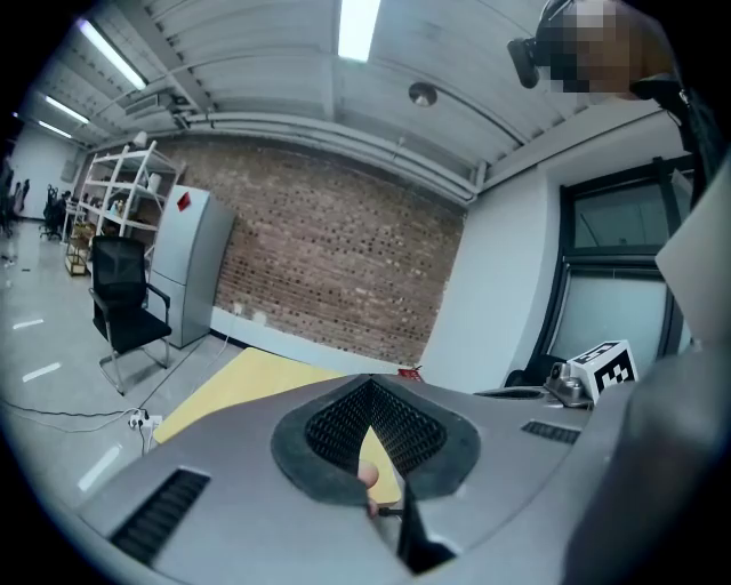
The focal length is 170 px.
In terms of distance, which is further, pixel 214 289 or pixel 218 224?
pixel 214 289

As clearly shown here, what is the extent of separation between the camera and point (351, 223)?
68.25 inches

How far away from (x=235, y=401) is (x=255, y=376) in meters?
0.15

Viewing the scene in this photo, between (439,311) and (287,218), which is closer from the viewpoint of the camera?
(287,218)

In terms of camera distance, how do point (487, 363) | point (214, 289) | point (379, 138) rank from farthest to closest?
point (214, 289) → point (379, 138) → point (487, 363)

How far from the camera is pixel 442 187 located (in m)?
1.64

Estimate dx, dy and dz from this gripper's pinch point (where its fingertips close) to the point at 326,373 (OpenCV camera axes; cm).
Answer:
(-19.0, 32.8, 62.9)

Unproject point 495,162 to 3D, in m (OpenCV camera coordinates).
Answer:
(1.346, -1.329, 1.290)

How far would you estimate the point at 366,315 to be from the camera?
185.2 cm

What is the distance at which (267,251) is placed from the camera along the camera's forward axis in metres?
1.64

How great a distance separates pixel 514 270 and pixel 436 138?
1.47 meters

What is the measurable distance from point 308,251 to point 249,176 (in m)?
1.16

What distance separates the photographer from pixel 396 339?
6.327 feet

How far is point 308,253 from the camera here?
170.5 centimetres

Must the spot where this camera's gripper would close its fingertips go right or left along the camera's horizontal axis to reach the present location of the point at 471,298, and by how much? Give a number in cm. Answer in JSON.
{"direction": "right", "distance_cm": 99.5}

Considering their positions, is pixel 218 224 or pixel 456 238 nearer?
pixel 218 224

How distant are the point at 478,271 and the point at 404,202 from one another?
1.07 meters

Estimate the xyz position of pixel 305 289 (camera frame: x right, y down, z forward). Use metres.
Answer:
(-0.624, -0.008, 1.737)

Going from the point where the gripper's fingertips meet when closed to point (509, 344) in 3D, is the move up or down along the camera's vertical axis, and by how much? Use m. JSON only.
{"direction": "down", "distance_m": 0.318}

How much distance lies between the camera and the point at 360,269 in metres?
1.79

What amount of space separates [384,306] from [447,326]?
0.71m

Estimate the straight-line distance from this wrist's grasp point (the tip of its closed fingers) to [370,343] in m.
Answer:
1.86

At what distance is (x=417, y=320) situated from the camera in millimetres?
1940

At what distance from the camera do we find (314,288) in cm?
174.9

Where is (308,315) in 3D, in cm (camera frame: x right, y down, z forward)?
(-60.0, 27.2, 176.8)

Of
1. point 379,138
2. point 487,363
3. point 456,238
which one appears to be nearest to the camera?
point 487,363

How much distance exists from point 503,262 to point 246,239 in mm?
2476
